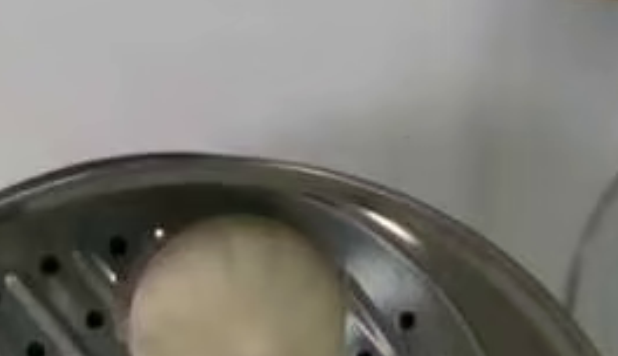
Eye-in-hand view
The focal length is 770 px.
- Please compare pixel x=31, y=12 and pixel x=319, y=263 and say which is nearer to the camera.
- Pixel x=319, y=263 is closer to the camera.
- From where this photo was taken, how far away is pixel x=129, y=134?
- About 409 mm.
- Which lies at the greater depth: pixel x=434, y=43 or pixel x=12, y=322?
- That's pixel x=434, y=43.
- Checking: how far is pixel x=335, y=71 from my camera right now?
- Roughly 447 mm.
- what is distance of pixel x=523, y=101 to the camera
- Maybe 485 mm.
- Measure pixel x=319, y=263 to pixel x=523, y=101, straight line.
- Roughly 265 mm in a straight line.
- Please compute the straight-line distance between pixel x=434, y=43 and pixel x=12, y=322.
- It's about 304 mm.
